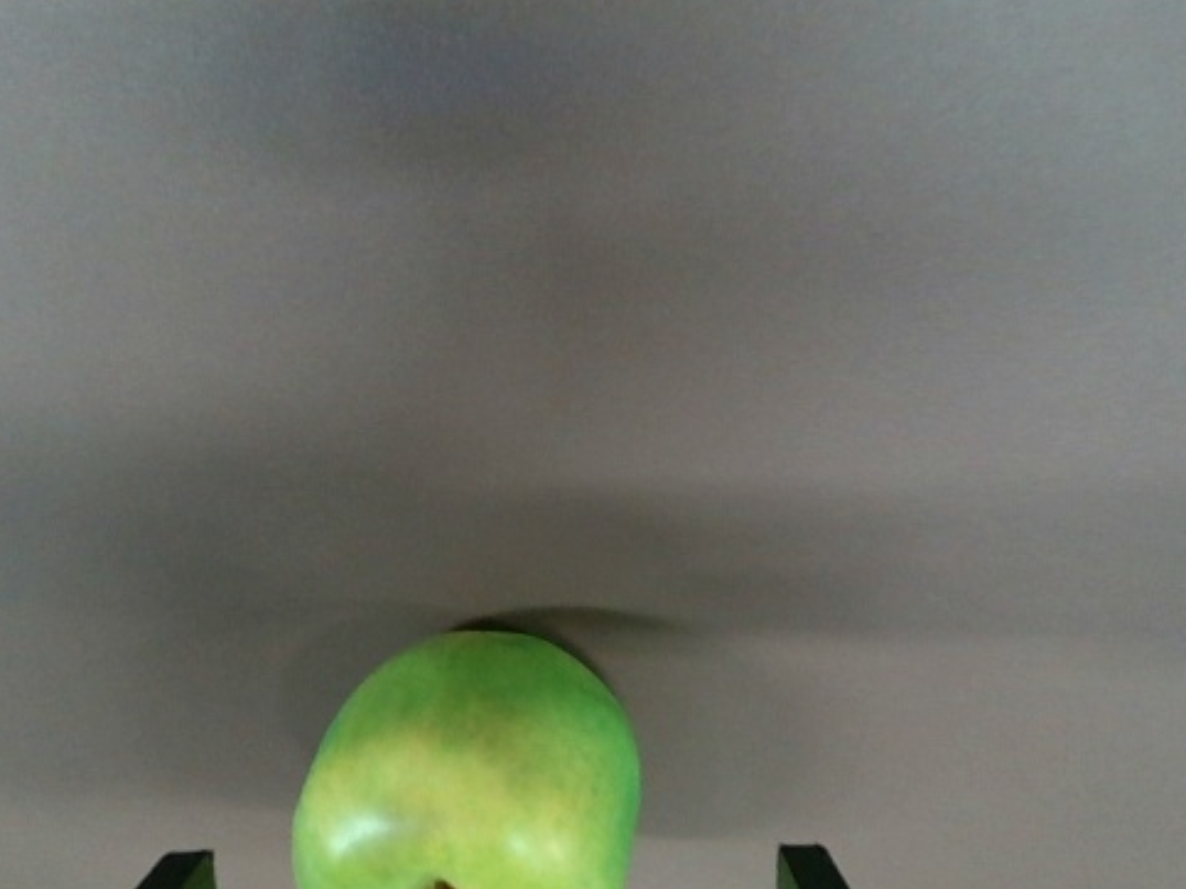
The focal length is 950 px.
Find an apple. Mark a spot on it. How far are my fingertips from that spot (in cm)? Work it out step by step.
Where the fingertips would meet: at (497, 865), depth ~ 16.4 cm
Apple: at (472, 814), depth ~ 19.3 cm
Forward = object depth - fingertip depth = 19.3 - 16.4 = 2.9 cm
Right of the fingertips ~ -0.7 cm
Down from the fingertips ~ 0.0 cm
Straight-line distance = sqrt(forward**2 + right**2 + down**2) = sqrt(2.9**2 + (-0.7)**2 + 0.0**2) = 3.0 cm
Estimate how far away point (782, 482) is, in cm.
20.6
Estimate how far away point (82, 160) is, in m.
0.190
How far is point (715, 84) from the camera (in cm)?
16.5
